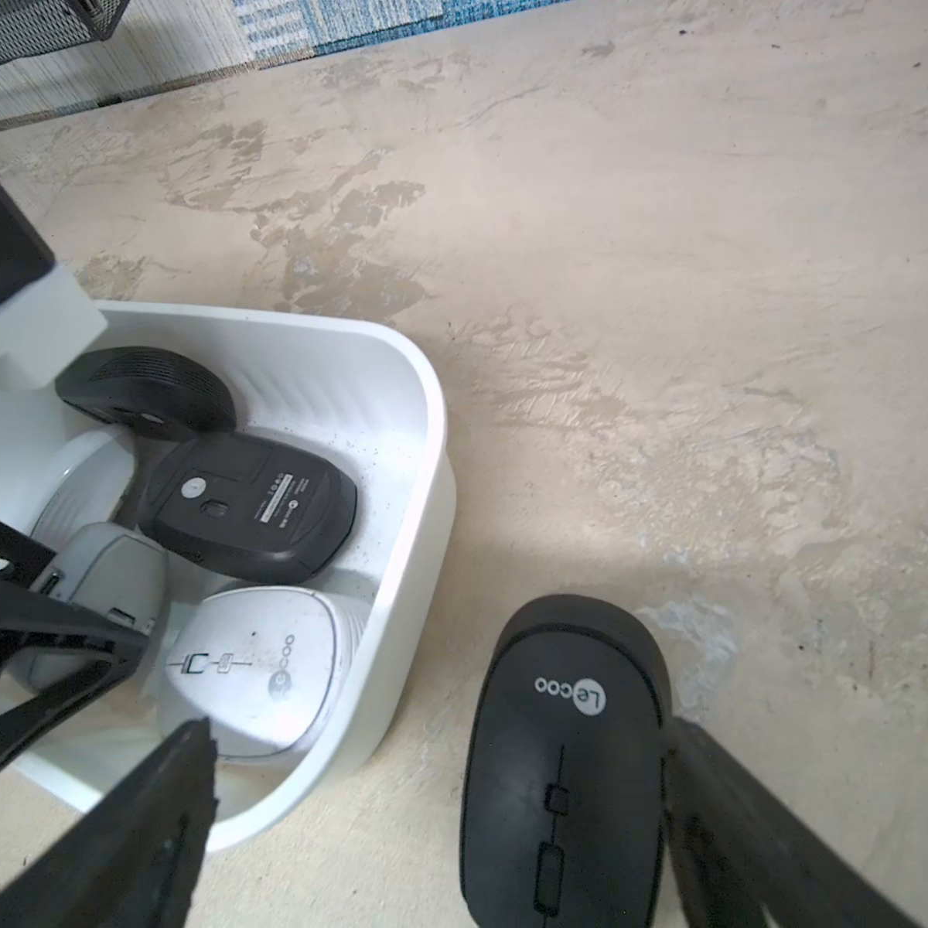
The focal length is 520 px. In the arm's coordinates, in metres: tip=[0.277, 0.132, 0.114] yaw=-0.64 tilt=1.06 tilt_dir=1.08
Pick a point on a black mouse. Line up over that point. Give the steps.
Black mouse: pixel (564, 764)
Spot straight below the gripper: (505, 782)
Offset right in the picture ~ 0.017 m
Offset up in the picture ~ 0.004 m
Picture right, in the arm's axes = (cos(yaw), sin(yaw)) = (cos(-0.64), sin(-0.64)) = (0.802, -0.597)
Picture up, in the arm's axes = (-sin(yaw), cos(yaw)) = (0.597, 0.802)
Move = offset right * picture right + offset up * picture up = 0.017 * (0.802, -0.597) + 0.004 * (0.597, 0.802) = (0.016, -0.007) m
New position = tip + move = (0.277, 0.132) + (0.016, -0.007) = (0.293, 0.125) m
Distance to move = sqrt(0.016**2 + (-0.007)**2) = 0.017 m
Lined up to begin with (within 0.02 m)? 0.017 < 0.02, so yes
